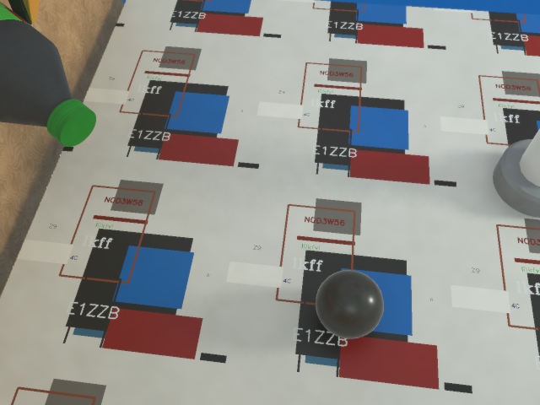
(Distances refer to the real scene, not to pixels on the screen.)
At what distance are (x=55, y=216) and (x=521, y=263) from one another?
1.750 ft

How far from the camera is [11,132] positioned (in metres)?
0.60

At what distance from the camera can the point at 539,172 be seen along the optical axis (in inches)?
22.52

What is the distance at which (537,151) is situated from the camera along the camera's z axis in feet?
1.84

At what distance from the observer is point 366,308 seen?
0.49m

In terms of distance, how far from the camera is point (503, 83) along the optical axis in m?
0.72

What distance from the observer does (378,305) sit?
49.5 cm

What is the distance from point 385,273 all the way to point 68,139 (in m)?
0.36

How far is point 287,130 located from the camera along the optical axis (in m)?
0.68

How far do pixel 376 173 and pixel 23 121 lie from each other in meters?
0.41

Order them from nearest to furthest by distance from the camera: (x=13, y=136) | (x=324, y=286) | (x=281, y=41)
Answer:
(x=324, y=286), (x=13, y=136), (x=281, y=41)

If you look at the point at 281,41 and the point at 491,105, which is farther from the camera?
the point at 281,41

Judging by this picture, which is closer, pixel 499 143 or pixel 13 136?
pixel 13 136

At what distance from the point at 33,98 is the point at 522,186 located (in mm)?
504

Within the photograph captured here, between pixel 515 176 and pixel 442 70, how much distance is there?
0.21 metres

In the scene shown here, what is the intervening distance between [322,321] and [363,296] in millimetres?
48

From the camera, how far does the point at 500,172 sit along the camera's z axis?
606 mm

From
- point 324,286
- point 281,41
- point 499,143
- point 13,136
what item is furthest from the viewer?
point 281,41

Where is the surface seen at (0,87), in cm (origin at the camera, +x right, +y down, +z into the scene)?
(-17.4, -7.4, 33.8)

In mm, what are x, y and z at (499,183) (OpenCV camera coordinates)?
(268, -22, 610)

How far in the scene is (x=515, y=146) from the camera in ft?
2.02

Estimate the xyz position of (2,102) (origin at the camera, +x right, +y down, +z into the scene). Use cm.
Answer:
(-17.5, -6.5, 34.3)

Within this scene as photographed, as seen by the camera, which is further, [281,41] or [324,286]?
[281,41]
